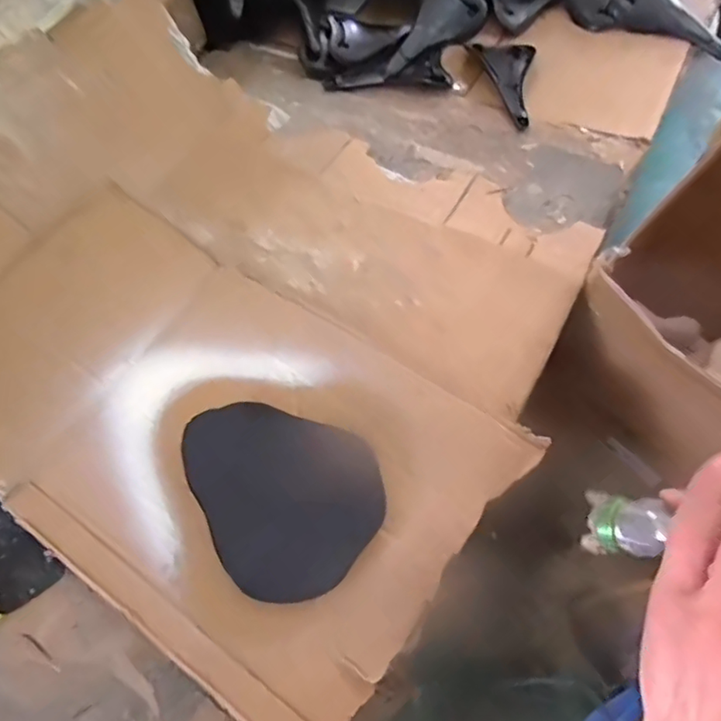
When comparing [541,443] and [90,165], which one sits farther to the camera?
[90,165]

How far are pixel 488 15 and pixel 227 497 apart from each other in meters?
1.147

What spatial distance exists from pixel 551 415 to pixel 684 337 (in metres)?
0.628

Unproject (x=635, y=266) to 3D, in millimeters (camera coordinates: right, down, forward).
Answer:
(689, -236, 1364)

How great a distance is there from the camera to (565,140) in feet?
3.369

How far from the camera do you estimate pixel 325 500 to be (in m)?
0.718

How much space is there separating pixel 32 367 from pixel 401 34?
0.989 m

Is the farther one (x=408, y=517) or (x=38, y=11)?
(x=38, y=11)

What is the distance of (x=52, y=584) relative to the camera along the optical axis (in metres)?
0.688

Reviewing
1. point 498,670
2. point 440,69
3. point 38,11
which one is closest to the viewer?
point 38,11

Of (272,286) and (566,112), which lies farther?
(566,112)

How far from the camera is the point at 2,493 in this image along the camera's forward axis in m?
0.728

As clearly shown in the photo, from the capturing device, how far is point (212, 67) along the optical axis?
48.17 inches

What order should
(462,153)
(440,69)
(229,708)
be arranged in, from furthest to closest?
(440,69)
(462,153)
(229,708)

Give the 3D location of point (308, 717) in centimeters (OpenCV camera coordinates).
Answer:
(-5.9, 40.3, 61.4)

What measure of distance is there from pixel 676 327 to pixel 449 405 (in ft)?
3.329

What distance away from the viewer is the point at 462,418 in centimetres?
73.7

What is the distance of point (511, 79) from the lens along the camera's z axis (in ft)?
3.652

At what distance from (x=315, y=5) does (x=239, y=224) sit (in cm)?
64.5

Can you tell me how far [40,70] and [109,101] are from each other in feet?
0.355

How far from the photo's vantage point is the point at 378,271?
856 mm

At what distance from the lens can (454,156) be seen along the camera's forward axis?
3.286ft

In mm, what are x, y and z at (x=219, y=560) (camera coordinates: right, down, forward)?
(-178, 251, 684)
